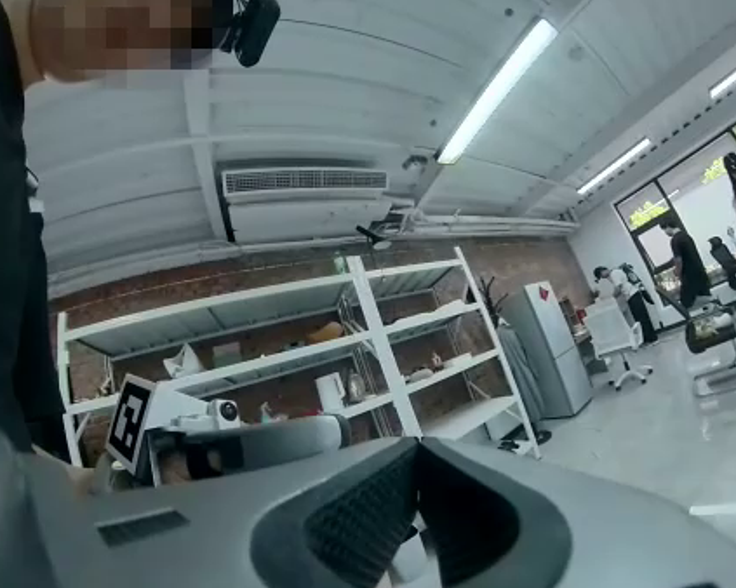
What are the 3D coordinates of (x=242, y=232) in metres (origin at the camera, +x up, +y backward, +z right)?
(0.507, -2.126, -1.037)

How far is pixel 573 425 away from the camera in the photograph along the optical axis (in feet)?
5.98

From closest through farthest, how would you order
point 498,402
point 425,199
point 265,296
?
point 265,296 → point 498,402 → point 425,199

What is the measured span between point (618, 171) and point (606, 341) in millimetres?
3268

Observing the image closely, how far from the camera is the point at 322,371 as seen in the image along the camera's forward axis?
83.43 inches

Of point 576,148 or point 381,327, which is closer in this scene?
point 381,327

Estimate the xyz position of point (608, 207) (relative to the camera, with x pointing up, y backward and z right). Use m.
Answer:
(1.693, -3.459, 4.261)

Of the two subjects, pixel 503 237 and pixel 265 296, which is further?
pixel 503 237

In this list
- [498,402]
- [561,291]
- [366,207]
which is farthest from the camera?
[561,291]

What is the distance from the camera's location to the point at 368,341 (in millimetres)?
1838

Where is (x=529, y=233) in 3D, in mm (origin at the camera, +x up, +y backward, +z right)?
(1029, -3713, 2585)

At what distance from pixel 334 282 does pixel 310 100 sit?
48.74 inches

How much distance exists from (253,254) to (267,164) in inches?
31.53

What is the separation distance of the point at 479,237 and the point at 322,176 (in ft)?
7.73

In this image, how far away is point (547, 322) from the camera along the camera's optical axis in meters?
2.29

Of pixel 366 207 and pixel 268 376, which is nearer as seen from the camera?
pixel 268 376

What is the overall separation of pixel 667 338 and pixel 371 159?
4.77 m

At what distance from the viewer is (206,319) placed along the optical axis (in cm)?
167.9

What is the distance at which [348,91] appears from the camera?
1.57 metres

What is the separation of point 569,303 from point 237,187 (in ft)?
14.41

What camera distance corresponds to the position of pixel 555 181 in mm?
2725

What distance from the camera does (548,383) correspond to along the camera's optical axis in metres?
2.19

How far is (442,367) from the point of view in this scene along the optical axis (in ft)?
6.02
